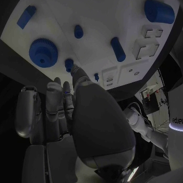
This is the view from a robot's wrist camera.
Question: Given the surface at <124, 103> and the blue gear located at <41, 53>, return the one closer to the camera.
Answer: Going with the blue gear located at <41, 53>.

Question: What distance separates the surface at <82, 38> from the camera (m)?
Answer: 0.107 m.

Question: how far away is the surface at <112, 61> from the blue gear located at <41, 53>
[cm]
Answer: About 17.8 cm apart.

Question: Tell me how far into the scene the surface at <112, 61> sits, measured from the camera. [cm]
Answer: Depth: 19.3 cm.

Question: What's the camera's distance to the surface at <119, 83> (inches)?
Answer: The camera is 12.5 in from the surface at <119, 83>.

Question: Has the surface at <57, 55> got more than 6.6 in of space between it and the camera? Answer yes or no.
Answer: No.

